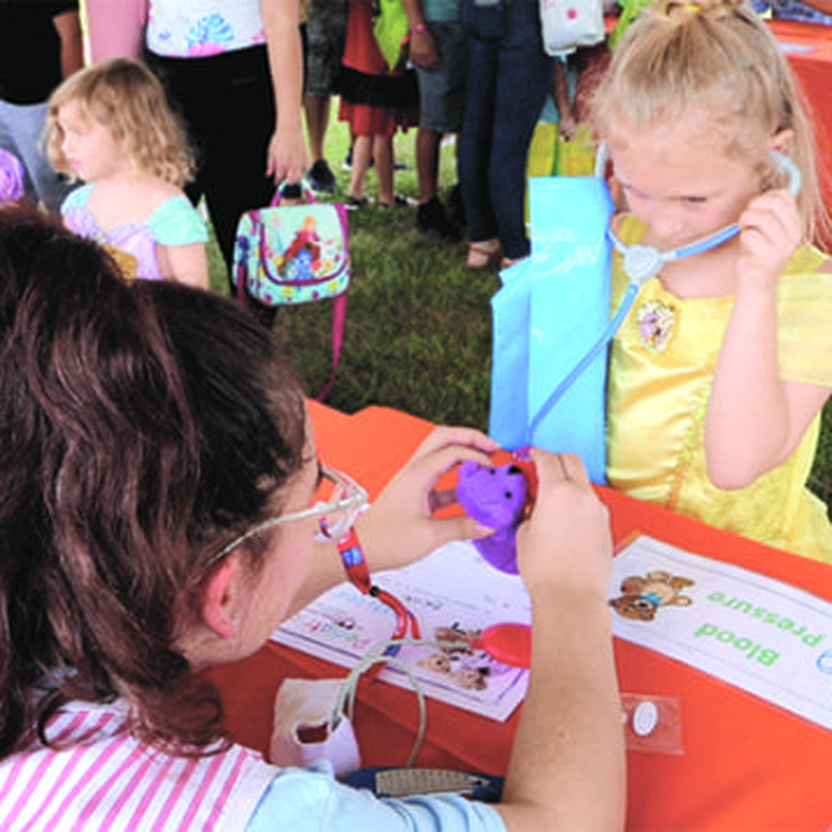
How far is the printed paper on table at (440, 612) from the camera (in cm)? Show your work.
Edges: (281, 624), (518, 706)
Physical size ≈ 26.5 cm
Size in the image = √((518 − 281)² + (706 − 624)²) = 251 px
Focal length ≈ 1040 px
Depth = focal length × physical size ÷ size in the image = 1040 × 26.5 ÷ 251 = 109.8 cm
